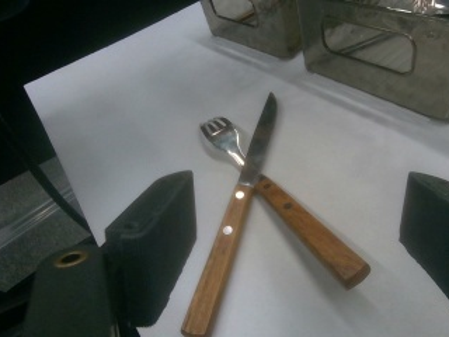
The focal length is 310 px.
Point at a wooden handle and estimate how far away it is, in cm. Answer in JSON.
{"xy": [348, 267], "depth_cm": 14.4}
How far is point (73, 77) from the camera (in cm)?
40.8
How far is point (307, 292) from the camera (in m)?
0.168
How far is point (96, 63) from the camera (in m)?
0.423
